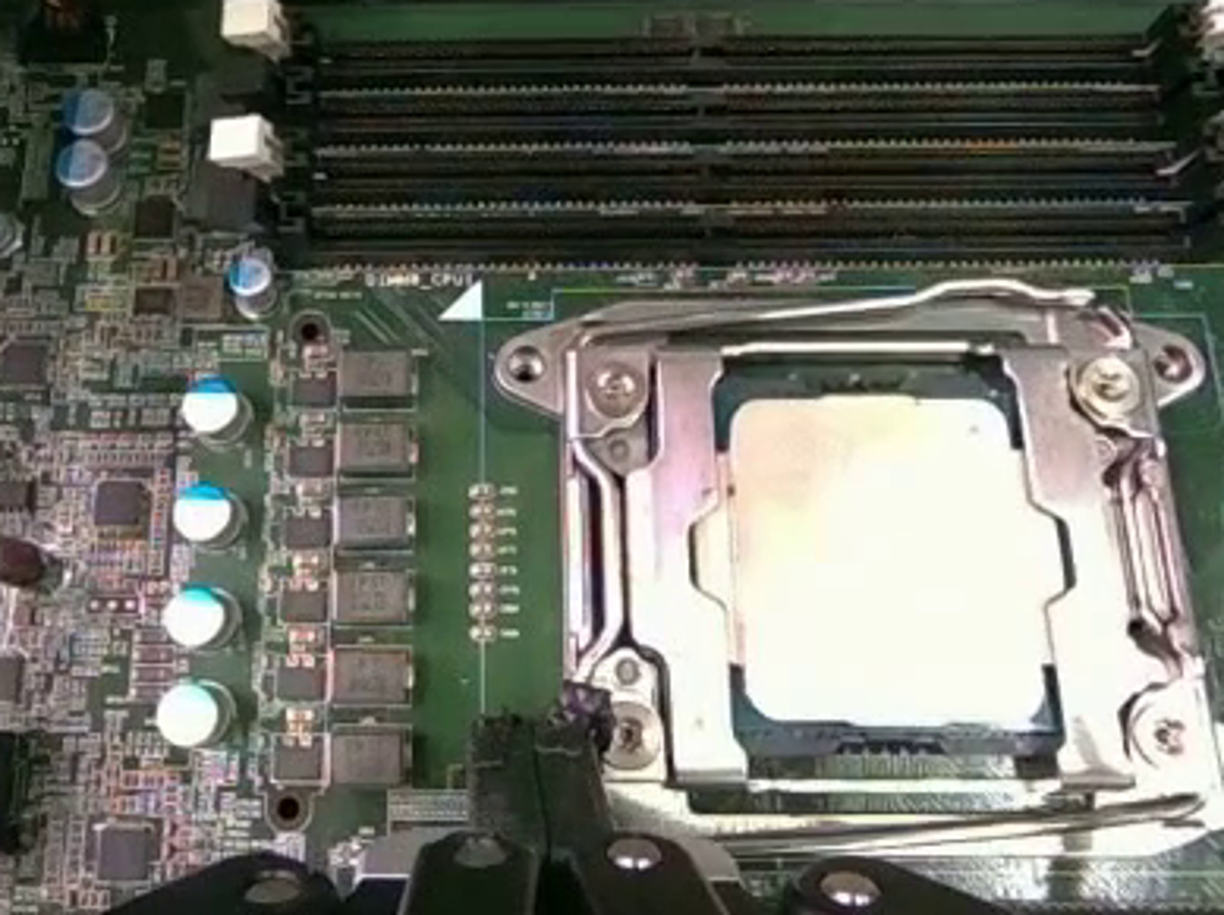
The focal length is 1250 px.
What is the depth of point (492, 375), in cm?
18.5
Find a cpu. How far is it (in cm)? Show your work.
Pixel: (888, 561)
Endpoints: (699, 557), (1061, 565)
Size in pixels = √((1061 - 699)² + (565 - 557)²) = 362 px
Actual size ≈ 4.8 cm
Distance = focal length · actual size / size in pixels = 1250 · 4.8 / 362 = 16.6 cm
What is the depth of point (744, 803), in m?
0.162
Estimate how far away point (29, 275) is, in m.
0.193
